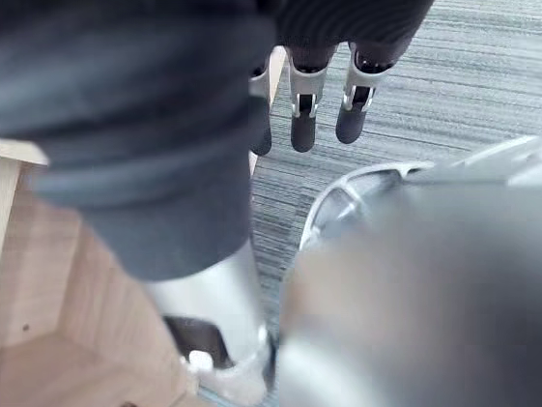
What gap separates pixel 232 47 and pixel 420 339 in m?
0.10

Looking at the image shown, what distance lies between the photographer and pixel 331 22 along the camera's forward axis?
64 mm

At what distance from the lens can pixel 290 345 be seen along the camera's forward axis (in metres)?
0.11

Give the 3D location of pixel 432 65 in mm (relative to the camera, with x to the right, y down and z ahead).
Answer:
(306, -262, 576)

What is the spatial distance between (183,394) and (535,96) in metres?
0.87

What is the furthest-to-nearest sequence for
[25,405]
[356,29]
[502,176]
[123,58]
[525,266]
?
[25,405] > [502,176] > [525,266] > [356,29] > [123,58]

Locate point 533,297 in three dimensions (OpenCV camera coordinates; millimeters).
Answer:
(79, 28, 87)

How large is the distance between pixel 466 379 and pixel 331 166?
558 mm

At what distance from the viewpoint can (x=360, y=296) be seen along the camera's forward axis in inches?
4.55

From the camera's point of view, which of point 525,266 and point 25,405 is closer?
point 525,266

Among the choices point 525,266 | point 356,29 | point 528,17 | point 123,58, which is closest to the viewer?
point 123,58

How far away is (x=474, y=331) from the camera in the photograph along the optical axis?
0.284ft

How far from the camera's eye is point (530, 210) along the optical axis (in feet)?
0.38

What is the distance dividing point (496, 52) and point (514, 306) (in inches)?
25.23

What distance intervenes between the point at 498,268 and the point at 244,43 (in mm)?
108

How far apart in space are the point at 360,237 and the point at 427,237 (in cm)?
2.8

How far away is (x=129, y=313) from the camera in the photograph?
2.067 feet

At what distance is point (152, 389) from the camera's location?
22.86 inches

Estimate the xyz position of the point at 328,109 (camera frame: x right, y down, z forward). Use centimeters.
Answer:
(11.9, -19.6, 63.1)

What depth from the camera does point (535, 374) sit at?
7.1 centimetres

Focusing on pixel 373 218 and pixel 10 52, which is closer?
pixel 10 52

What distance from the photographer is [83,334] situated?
0.66 metres

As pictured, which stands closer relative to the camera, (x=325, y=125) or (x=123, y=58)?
(x=123, y=58)
